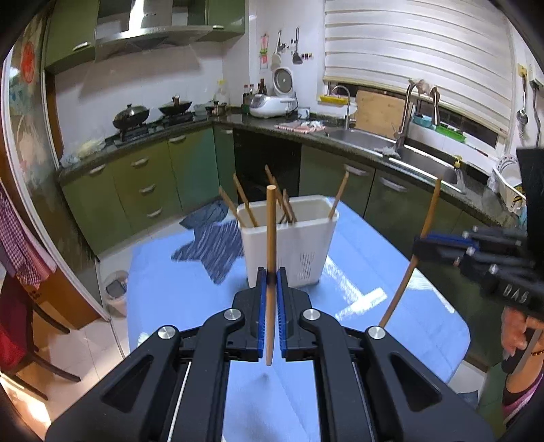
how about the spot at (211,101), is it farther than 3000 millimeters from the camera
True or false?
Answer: false
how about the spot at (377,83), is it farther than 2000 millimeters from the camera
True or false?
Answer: false
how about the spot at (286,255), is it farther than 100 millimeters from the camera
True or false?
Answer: true
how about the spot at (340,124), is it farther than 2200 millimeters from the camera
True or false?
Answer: false
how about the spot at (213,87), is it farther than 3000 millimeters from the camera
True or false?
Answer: false
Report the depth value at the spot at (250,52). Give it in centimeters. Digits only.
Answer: 142.0
